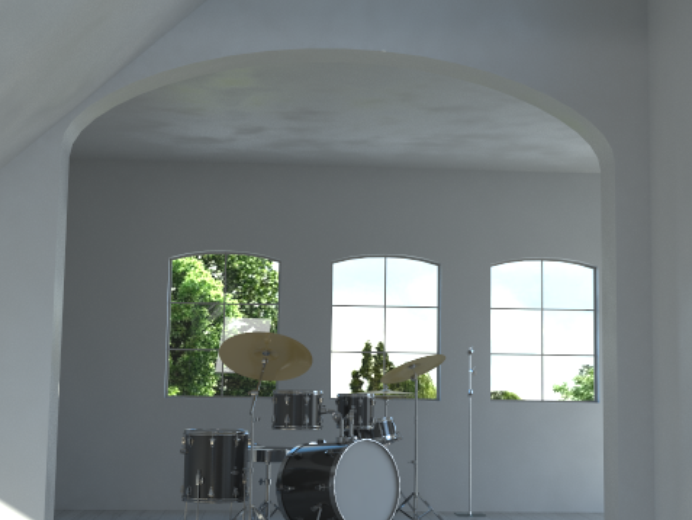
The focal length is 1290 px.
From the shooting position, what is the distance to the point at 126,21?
539 centimetres

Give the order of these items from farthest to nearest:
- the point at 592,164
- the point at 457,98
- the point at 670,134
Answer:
1. the point at 592,164
2. the point at 457,98
3. the point at 670,134

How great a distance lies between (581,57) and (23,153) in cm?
263

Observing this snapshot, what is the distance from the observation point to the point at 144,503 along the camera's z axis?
10811 millimetres

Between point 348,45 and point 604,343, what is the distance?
1875 millimetres

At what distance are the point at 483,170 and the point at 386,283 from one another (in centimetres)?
131

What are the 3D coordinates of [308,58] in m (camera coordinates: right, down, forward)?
(-0.18, -0.97, 6.19)

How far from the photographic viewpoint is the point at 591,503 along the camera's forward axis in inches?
434

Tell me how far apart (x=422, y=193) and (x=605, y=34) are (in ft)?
17.0

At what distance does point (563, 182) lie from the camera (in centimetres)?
1129

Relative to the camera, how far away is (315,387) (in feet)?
36.1

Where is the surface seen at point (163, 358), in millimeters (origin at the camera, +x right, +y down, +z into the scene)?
(-1542, 825, 10931)

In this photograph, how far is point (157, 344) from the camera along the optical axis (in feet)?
35.9

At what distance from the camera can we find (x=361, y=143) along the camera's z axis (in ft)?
33.1

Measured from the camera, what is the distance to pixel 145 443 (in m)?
10.9

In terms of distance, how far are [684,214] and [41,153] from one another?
9.46 feet

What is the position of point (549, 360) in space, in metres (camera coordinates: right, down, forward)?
(1.78, 0.88, 11.24)

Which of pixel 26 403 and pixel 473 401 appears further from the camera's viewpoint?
pixel 473 401

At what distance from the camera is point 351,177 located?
11180mm

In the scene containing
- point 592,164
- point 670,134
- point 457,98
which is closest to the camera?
point 670,134

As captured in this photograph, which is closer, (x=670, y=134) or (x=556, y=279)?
(x=670, y=134)

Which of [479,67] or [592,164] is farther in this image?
[592,164]

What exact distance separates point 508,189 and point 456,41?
5308mm
